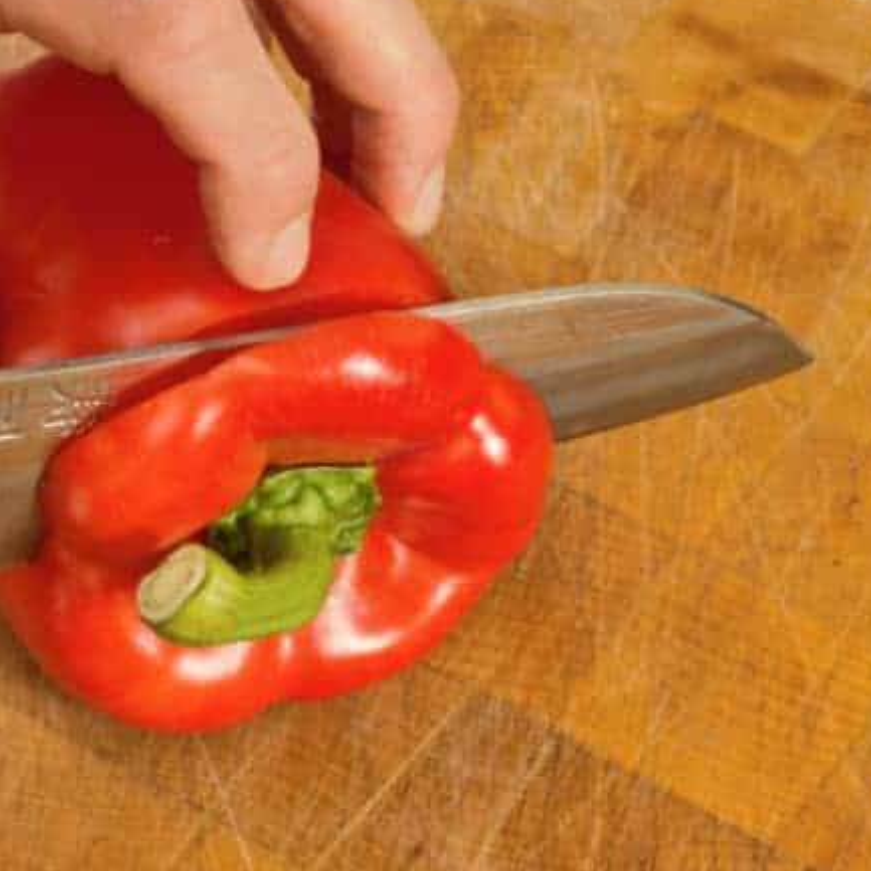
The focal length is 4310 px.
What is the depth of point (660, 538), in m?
0.752
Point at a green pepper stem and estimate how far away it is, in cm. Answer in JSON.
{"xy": [262, 560], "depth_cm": 72.6}
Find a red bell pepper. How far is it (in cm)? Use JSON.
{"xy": [238, 447], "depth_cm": 70.8}
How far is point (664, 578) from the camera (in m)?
0.749
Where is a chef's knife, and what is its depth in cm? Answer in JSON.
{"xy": [515, 334], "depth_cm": 72.9}
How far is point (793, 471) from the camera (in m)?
0.757
